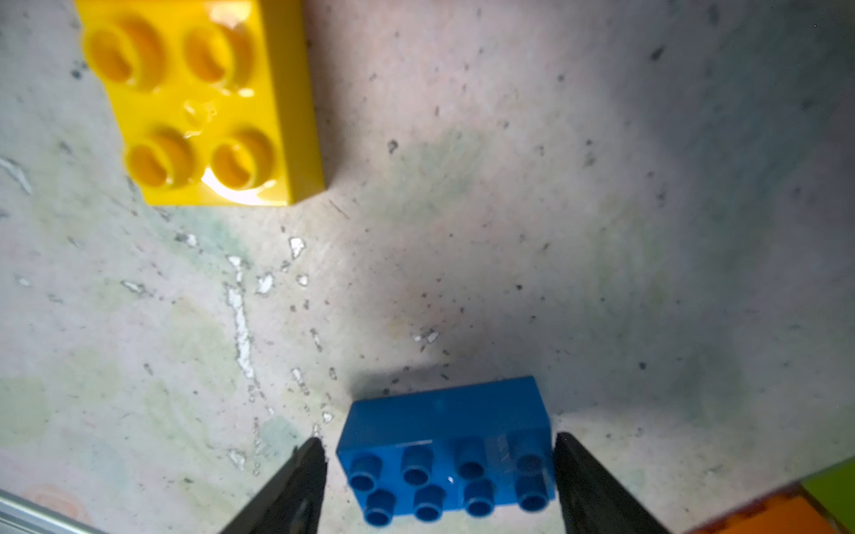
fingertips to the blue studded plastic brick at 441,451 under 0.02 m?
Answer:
yes
